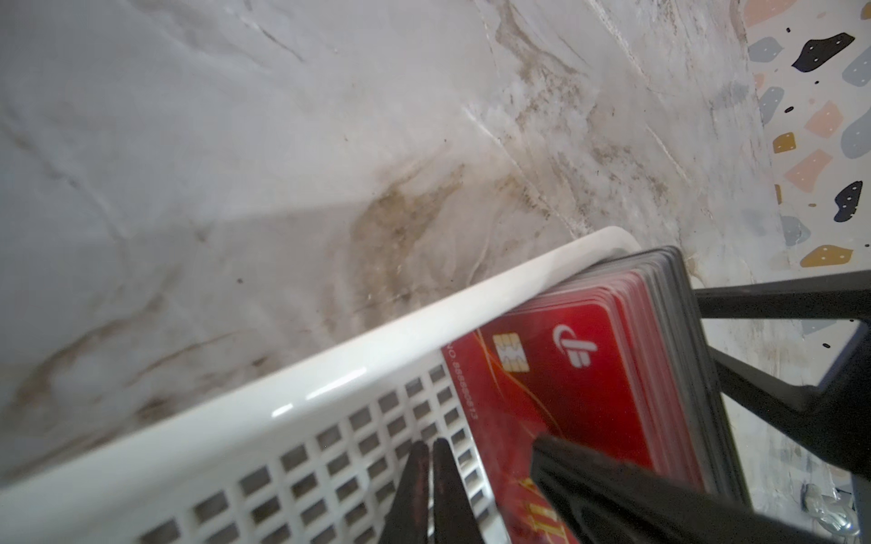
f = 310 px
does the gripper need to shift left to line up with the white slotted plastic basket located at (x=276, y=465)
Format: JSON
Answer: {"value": true}
